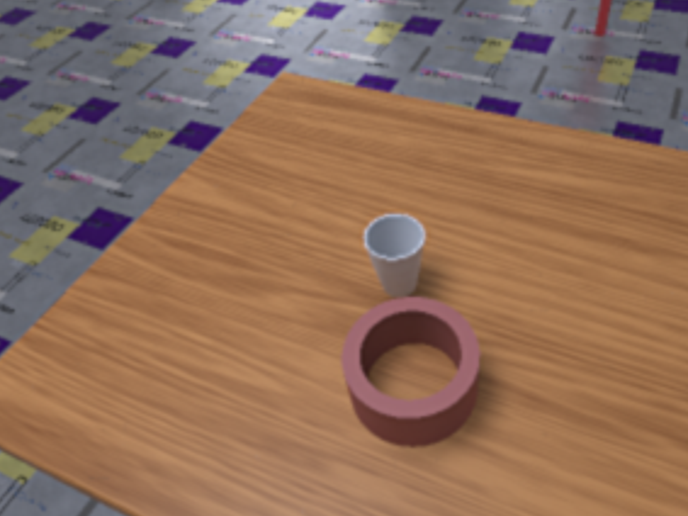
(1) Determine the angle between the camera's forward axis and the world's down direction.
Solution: 41°
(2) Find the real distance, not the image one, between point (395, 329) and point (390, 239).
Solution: 3 inches
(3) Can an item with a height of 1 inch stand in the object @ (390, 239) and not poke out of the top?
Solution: yes
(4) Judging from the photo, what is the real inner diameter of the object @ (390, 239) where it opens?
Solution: 2 inches
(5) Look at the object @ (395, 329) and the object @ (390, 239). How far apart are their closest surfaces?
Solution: 1 inch
